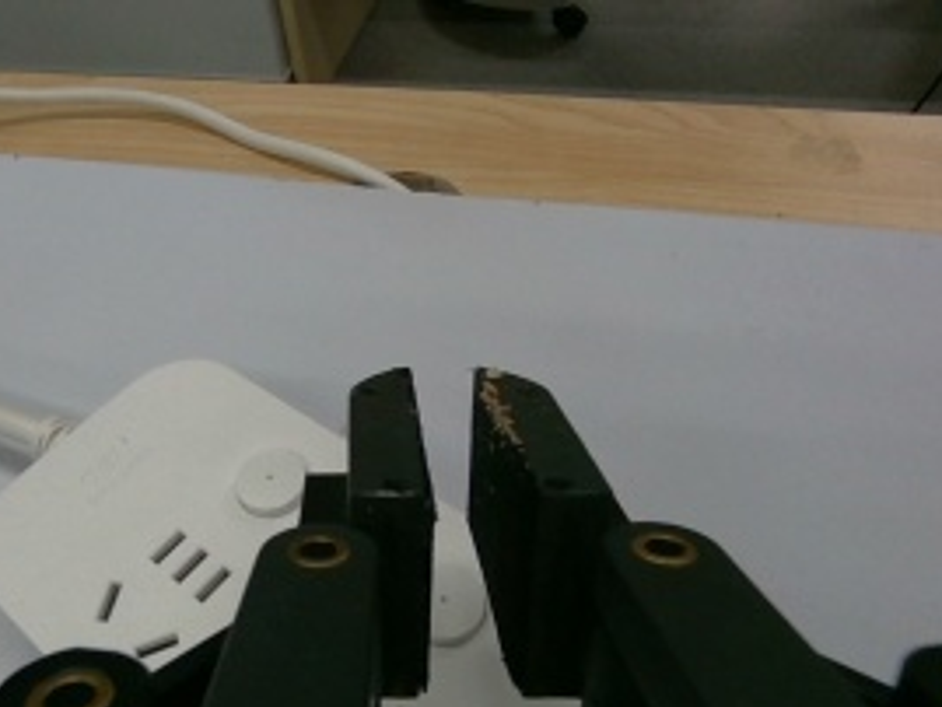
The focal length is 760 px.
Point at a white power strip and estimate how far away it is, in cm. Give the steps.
Location: (120, 537)
Endpoints: (34, 639), (274, 399)
Span in the image = sqrt((274 - 34)^2 + (639 - 399)^2) = 339 px
True span ≈ 6.5 cm
Distance = focal length * true span / span in the image = 760 * 6.5 / 339 = 14.6 cm
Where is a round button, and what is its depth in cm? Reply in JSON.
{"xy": [267, 481], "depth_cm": 14.8}
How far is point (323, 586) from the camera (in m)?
0.068
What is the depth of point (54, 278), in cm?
24.8
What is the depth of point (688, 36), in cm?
148.6
